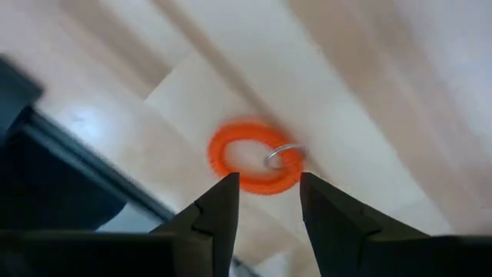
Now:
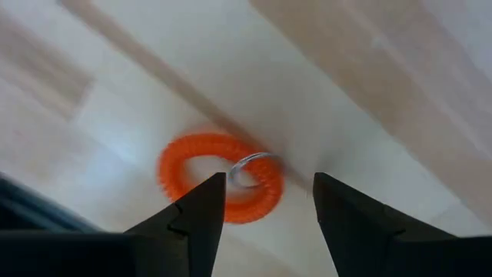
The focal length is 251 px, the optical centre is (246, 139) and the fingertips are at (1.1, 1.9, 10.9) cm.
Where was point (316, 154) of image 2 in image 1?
[330, 146]
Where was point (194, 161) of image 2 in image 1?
[236, 144]
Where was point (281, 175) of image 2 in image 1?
[301, 159]
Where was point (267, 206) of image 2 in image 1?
[287, 184]
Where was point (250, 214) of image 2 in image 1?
[275, 188]
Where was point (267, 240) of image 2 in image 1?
[283, 211]
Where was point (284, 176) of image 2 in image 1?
[303, 160]
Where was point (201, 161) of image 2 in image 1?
[242, 144]
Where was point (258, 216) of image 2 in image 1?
[281, 190]
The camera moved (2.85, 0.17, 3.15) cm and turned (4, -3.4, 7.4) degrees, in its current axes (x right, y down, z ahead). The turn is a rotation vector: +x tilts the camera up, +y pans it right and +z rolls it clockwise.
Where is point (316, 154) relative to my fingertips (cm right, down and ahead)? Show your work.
Match in image 1: (330, 146)
Lens distortion: small
With the camera's turn undone = (330, 146) rotated by (-4, 3.4, -7.4) degrees = (349, 152)
Parallax in x = 349 − 316 = 33 px
Pixels from centre = 349 − 246 = 103 px
Depth = (focal length × move right − pixels from centre × move ahead) / parallax = (251 × 2.85 − 103 × 3.15) / 33 = (715.35 − 324.45) / 33 = 390.9 / 33 = 11.8 cm
Right of the camera = (x − centre x) × depth / focal length = (316 − 246) × 11.8 / 251 = 3.3 cm
Down from the camera = (y − centre y) × depth / focal length = (154 − 139) × 11.8 / 251 = 0.7 cm
Offset = (right, down, depth) − fingertips = (3.3, 0.7, 11.8) − (1.1, 1.9, 10.9) = (2.2, -1.2, 0.9) cm
Between the fingers? maybe
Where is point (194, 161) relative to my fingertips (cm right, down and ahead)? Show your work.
Match in image 1: (236, 144)
Lens distortion: small
With the camera's turn undone = (236, 144) rotated by (-4, 3.4, -7.4) degrees = (253, 162)
Parallax in x = 253 − 194 = 59 px
Pixels from centre = 253 − 246 = 7 px
Depth = (focal length × move right − pixels from centre × move ahead) / parallax = (251 × 2.85 − 7 × 3.15) / 59 = (715.35 − 22.05) / 59 = 693.3 / 59 = 11.8 cm
Right of the camera = (x − centre x) × depth / focal length = (194 − 246) × 11.8 / 251 = -2.4 cm
Down from the camera = (y − centre y) × depth / focal length = (161 − 139) × 11.8 / 251 = 1.0 cm
Offset = (right, down, depth) − fingertips = (-2.4, 1.0, 11.8) − (1.1, 1.9, 10.9) = (-3.5, -0.9, 0.9) cm
Between the fingers? maybe
